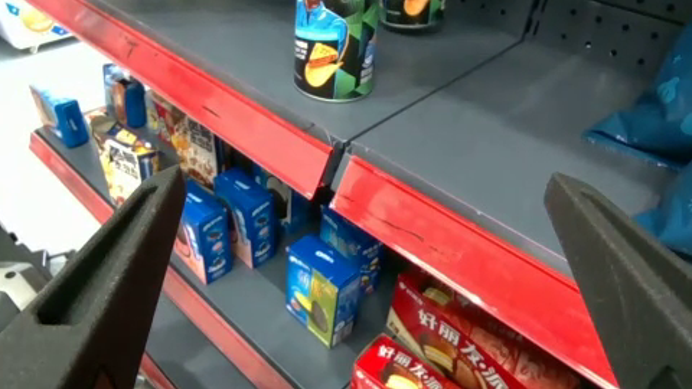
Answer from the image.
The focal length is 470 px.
Q1. Nearer to camera: the point at (201,177), or the can seen at (338,19)?
A1. The can seen at (338,19).

Q2. what is the distance from camera to the point at (477,370) minus the distance to the point at (117,369)
Give it in mm.
A2. About 491mm.

Q3. What's the distance to the point at (385,288) from the camera position, in mm?
A3. About 718mm.

Q4. What distance separates the point at (688,192) from the camera, in mm?
A4. About 257mm.

